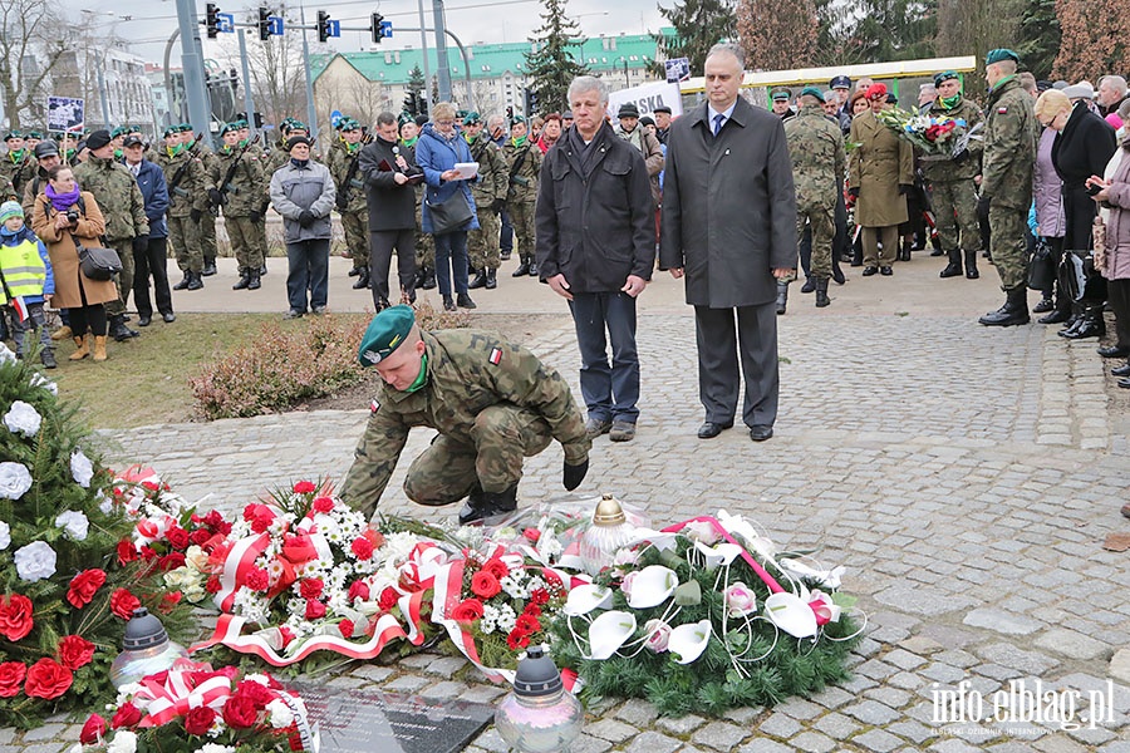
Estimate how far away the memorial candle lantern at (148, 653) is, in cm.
394.7
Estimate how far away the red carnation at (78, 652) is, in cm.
395.9
